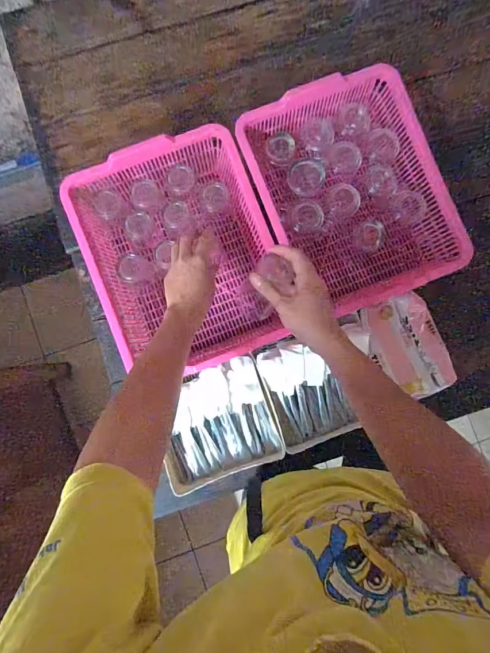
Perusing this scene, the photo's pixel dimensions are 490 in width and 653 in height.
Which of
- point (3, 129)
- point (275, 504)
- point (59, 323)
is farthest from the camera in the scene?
point (59, 323)

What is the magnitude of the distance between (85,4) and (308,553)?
1.03 m

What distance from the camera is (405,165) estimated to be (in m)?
0.66

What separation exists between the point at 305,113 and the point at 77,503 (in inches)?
26.34

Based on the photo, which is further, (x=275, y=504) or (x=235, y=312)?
(x=235, y=312)

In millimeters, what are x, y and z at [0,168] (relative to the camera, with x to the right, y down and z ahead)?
(-839, -542, 1216)

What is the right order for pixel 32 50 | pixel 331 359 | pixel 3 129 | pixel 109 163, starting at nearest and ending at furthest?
pixel 331 359 → pixel 109 163 → pixel 32 50 → pixel 3 129

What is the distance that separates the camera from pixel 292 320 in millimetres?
468

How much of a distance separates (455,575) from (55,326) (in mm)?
1444

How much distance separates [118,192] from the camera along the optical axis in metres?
0.61

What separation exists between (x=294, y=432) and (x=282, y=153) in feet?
1.69

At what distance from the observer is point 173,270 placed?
1.827 ft

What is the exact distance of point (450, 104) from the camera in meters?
0.68

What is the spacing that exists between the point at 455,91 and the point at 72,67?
742mm

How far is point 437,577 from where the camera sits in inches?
12.13

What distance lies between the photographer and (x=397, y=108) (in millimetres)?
644

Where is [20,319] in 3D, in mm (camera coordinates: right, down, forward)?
(-871, -26, 1367)

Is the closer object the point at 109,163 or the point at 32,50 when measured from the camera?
the point at 109,163

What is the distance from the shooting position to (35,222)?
138.0 cm

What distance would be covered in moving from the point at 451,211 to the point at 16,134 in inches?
50.48

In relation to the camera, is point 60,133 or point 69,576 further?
point 60,133

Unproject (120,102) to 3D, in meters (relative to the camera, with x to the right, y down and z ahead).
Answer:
(-0.258, -0.462, 0.736)

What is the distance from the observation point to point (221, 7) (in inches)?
29.29
